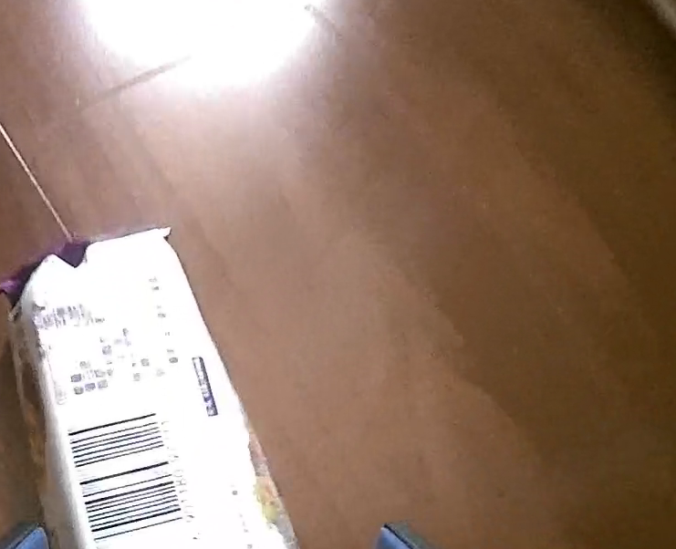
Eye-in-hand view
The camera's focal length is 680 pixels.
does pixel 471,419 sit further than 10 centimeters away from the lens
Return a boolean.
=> True
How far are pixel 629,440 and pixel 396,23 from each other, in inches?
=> Approximately 8.0 inches.
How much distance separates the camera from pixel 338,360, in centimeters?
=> Approximately 23.7 centimeters.
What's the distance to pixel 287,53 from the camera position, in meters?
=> Approximately 0.278 meters.
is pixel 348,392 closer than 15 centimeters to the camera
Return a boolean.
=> False
